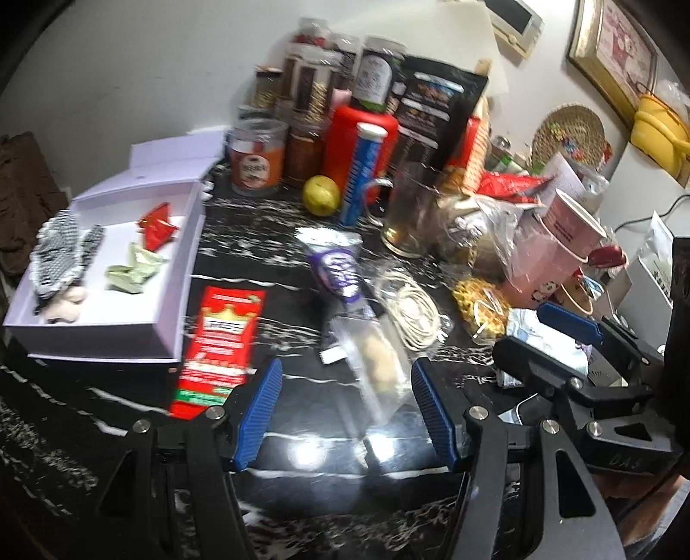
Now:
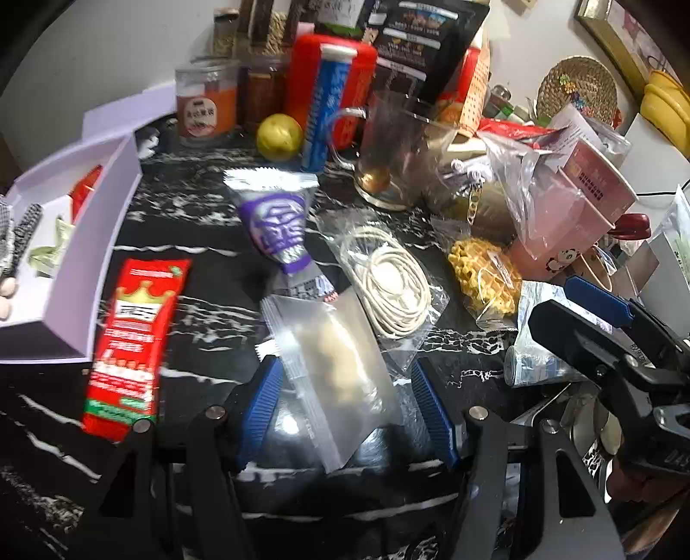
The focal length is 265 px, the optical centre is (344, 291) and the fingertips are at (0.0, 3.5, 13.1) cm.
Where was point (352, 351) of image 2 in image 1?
[390, 353]
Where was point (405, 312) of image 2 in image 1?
[422, 332]
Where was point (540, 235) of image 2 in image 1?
[523, 273]
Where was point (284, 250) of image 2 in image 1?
[344, 288]
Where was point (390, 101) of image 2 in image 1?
[410, 173]
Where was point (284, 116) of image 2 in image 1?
[327, 179]
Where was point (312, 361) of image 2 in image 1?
[365, 359]
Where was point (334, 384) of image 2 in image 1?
[378, 374]
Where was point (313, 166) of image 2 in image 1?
[349, 221]
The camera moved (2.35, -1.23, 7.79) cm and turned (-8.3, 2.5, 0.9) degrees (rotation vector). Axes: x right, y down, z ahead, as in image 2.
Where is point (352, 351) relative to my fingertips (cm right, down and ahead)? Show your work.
In image 1: (390, 353)
Lens distortion: small
With the camera's turn undone = (390, 353) rotated by (8.3, -2.5, -0.9) degrees = (378, 313)
Shift in y = 313 - 351 = -38 px
Pixels from centre = 313 - 291 = 22 px
Depth = (focal length * move down - pixels from centre * move ahead) / shift = (265 * (-1.23) - 22 * 7.79) / (-38) = (-325.95 - 171.38) / (-38) = -497.33 / (-38) = 13.1 cm
Right of the camera = (x - centre x) * depth / focal length = (352 - 344) * 13.1 / 265 = 0.4 cm
Down from the camera = (y - centre y) * depth / focal length = (351 - 291) * 13.1 / 265 = 3.0 cm
Offset = (right, down, depth) - fingertips = (0.4, 3.0, 13.1) - (0.0, 3.5, 13.1) = (0.4, -0.5, 0.0) cm
Between the fingers? yes
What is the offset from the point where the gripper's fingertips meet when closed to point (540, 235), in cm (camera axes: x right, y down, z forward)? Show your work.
In image 1: (523, 273)
Lens distortion: too large to triangulate
Depth by eye ≈ 18.6 cm
Right of the camera ≈ 17.7 cm
Down from the camera ≈ -5.1 cm
Offset = (right, down, depth) - fingertips = (17.7, -5.1, 18.6) - (0.0, 3.5, 13.1) = (17.7, -8.6, 5.5) cm
Between the fingers? no
